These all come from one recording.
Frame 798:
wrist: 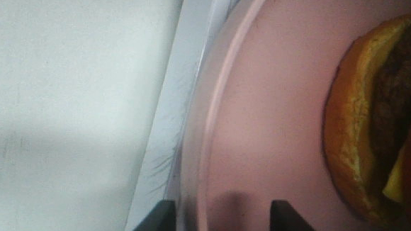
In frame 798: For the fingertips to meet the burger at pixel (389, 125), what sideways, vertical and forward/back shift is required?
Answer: right: 3 in / up: 1 in / forward: 2 in
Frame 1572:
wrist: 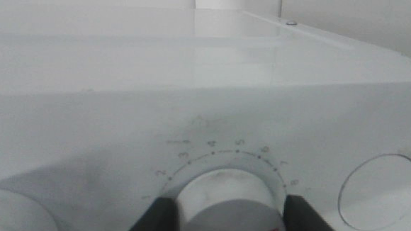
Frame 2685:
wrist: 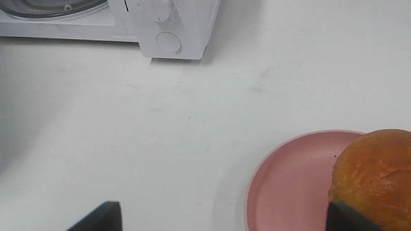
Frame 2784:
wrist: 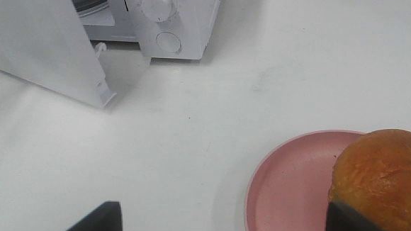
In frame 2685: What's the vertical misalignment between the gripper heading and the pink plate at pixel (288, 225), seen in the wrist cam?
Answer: down: 6 in
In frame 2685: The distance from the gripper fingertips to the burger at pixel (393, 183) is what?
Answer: 8 in
